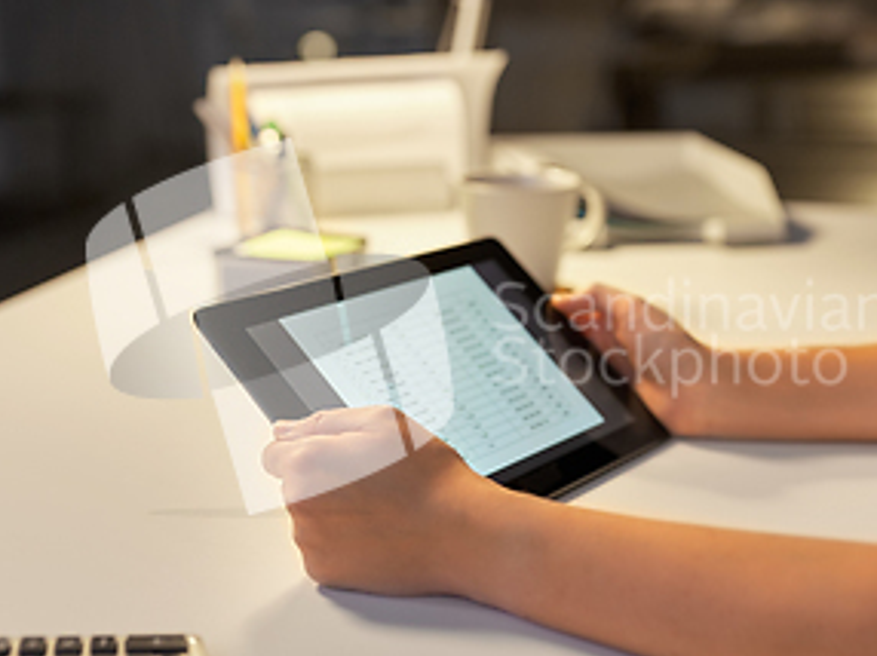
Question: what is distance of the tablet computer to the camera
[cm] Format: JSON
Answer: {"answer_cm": 87.3}

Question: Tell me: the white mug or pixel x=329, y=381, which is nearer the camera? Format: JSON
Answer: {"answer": "pixel x=329, y=381"}

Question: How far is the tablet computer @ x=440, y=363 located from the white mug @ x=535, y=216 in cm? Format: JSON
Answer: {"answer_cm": 33.5}

